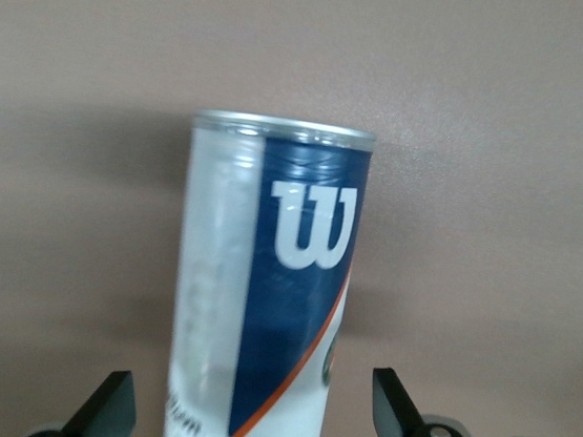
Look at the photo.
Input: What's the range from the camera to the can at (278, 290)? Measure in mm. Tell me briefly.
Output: Roughly 136 millimeters.
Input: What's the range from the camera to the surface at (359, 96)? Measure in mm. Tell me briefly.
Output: Roughly 200 millimeters.
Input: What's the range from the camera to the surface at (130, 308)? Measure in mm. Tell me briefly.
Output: Roughly 220 millimeters.
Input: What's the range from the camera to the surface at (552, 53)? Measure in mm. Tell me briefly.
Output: Roughly 197 millimeters.
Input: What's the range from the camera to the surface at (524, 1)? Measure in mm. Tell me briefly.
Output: Roughly 193 millimeters.
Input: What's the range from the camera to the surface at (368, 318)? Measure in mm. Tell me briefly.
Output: Roughly 221 millimeters.
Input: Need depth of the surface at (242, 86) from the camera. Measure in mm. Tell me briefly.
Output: 200 millimeters or so.
